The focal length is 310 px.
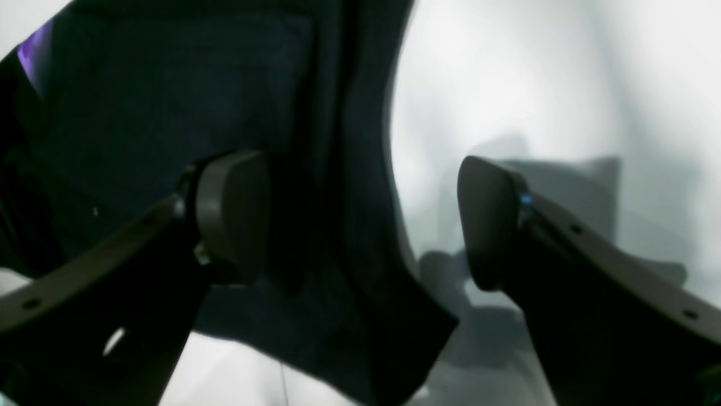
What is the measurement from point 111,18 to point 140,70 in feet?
0.081

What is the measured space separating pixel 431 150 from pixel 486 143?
19 millimetres

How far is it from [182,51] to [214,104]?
0.078 ft

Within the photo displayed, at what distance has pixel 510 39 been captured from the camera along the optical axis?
9.8 centimetres

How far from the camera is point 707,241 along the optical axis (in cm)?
9.3

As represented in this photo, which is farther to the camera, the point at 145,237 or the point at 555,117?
the point at 555,117

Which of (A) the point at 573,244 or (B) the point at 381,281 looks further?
(B) the point at 381,281

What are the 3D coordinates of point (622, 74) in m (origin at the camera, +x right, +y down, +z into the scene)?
(0.077, -0.038, 0.090)

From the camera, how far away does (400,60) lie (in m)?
0.111

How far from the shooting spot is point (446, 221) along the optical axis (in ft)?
0.400

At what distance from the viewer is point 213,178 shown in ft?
0.248

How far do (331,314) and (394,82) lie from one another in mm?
93

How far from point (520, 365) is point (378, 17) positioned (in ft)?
0.483

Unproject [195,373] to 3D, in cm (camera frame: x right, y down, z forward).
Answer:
(-12.0, 12.4, 22.3)

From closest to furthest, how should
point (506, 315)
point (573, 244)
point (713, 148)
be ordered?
point (573, 244)
point (713, 148)
point (506, 315)

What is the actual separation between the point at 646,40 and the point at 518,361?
0.394ft

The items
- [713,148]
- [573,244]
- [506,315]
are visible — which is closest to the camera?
[573,244]

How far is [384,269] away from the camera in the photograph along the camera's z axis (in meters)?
0.111

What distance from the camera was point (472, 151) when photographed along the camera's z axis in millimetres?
111

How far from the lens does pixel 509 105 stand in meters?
0.103

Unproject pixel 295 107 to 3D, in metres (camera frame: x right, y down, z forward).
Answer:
(-0.022, -0.033, 0.106)

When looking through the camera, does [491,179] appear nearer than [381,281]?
Yes

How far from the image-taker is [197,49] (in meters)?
0.116
